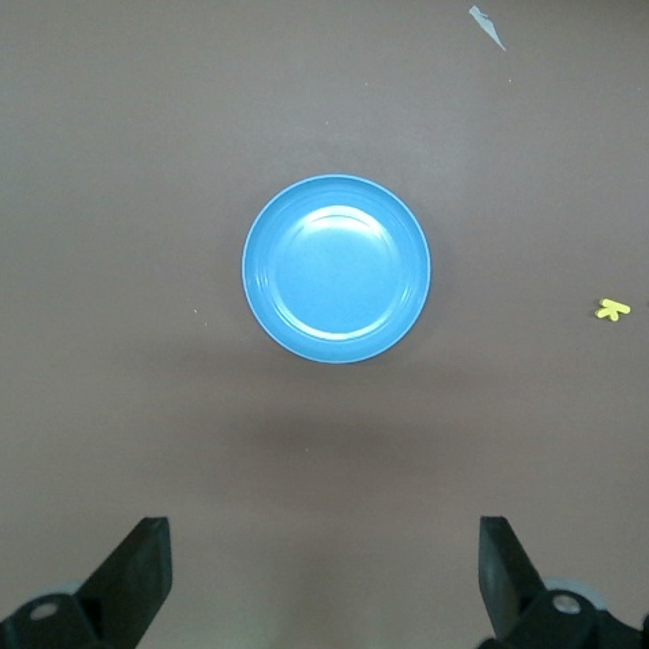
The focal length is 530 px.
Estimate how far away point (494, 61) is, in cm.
53.8
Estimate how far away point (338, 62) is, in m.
0.536
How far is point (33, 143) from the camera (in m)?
0.544
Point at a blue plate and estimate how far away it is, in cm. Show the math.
Pixel: (335, 262)
Opposite edges: (335, 175), (335, 363)
Span in the image = 363 − 175 = 188 px
Physical span ≈ 19.7 cm
Depth = focal length × physical span ÷ span in the image = 530 × 19.7 ÷ 188 = 55.5 cm
